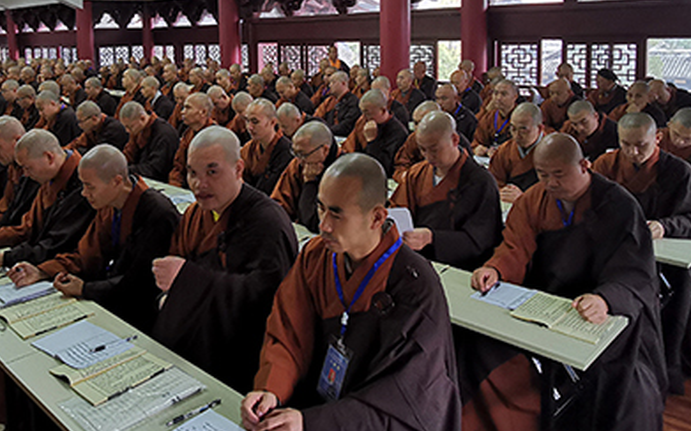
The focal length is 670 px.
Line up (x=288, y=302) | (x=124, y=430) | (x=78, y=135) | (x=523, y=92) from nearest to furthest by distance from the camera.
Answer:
(x=124, y=430)
(x=288, y=302)
(x=78, y=135)
(x=523, y=92)

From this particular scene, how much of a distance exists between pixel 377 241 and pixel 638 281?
1.38 metres

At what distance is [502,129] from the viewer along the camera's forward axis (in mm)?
7280

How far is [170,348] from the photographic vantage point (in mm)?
2686

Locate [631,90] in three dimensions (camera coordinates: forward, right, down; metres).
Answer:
(7.20, 2.89, -1.28)

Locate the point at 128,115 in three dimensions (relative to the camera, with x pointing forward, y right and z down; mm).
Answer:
(6498, -2171, -994)

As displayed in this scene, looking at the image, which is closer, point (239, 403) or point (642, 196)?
point (239, 403)

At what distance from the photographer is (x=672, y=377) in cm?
386

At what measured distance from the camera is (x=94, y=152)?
3041 millimetres

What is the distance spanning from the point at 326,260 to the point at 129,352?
0.79 metres

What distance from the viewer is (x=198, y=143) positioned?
9.17ft

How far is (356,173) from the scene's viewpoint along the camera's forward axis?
2.07 metres

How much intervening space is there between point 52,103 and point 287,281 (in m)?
6.23

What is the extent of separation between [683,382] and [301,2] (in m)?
11.8

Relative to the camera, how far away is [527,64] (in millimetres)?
11449

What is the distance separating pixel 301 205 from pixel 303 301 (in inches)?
85.2

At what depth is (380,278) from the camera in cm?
217

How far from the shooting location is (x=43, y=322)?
2.65 metres

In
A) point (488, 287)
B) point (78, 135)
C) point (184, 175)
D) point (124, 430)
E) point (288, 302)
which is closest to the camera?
point (124, 430)

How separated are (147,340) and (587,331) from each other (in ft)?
5.34

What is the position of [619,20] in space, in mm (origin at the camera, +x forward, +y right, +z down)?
(10455, 4049, -2928)

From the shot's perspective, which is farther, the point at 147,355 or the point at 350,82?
the point at 350,82

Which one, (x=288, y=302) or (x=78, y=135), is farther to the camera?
(x=78, y=135)
